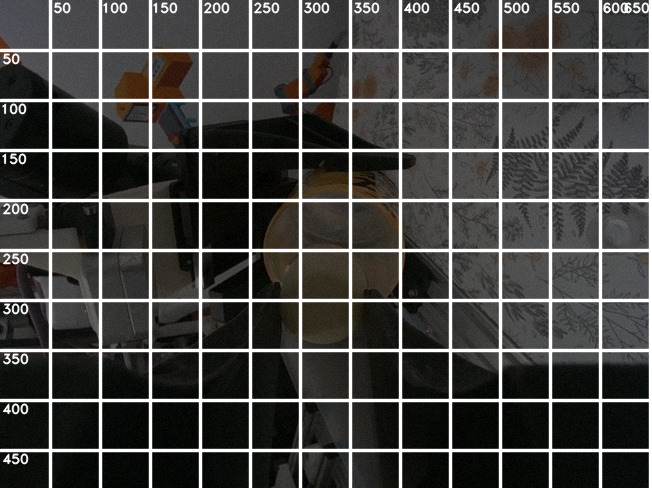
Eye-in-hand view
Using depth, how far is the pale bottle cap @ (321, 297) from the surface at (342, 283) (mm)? 8
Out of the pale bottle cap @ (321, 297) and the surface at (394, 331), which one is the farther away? pale bottle cap @ (321, 297)
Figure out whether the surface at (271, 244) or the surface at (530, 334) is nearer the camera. surface at (271, 244)
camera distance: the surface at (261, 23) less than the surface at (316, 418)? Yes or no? yes
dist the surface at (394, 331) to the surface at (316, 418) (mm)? 879
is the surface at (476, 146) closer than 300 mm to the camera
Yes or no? no
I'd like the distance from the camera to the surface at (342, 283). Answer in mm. 125
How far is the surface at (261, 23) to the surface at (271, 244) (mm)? 602
